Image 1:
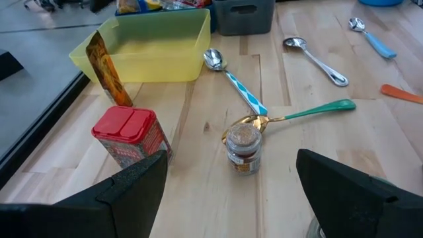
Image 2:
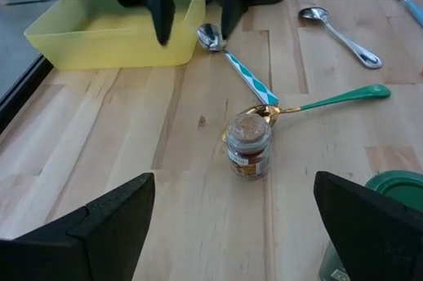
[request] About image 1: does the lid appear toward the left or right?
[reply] left
